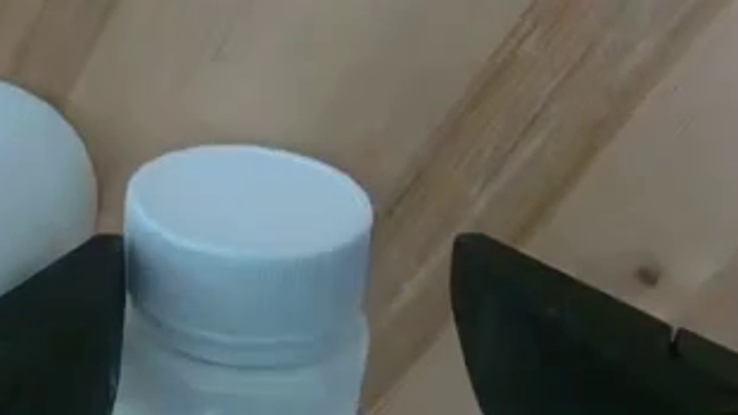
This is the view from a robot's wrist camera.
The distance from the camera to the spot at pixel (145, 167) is 0.12 meters.
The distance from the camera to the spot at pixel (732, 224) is 0.15 meters.
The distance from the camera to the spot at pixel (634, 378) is 0.07 meters.
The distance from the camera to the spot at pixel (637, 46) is 0.13 meters.
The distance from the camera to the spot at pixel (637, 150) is 0.14 meters.
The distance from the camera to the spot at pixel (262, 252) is 0.10 meters.
